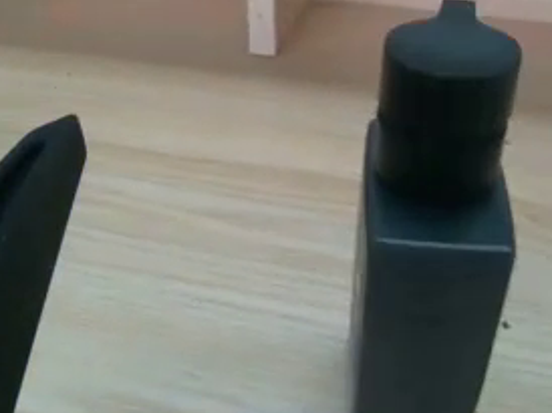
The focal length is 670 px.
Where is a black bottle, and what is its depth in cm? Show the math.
Location: (434, 228)
Endpoints: (359, 238), (514, 249)
Size in pixels = √((514 - 359)² + (249 - 238)²) = 155 px
Actual size ≈ 3.4 cm
Distance = focal length · actual size / size in pixels = 670 · 3.4 / 155 = 14.7 cm
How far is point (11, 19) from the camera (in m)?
0.519
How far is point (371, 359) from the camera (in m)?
0.172
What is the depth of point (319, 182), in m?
0.342
